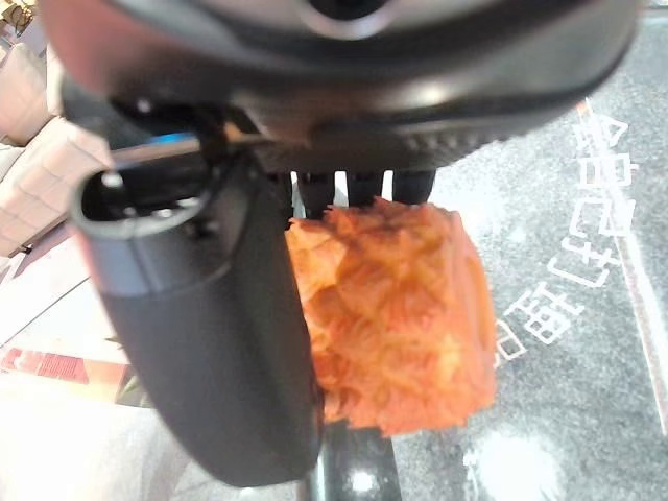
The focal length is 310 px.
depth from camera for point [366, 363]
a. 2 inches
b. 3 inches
b.
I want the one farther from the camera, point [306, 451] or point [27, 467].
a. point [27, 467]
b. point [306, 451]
a.
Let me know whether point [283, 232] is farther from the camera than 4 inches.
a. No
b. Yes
a.
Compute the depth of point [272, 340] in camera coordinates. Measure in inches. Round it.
2 inches
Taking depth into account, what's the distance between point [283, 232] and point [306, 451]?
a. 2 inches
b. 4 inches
a.
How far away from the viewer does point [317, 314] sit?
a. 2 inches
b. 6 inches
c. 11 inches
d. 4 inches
d.
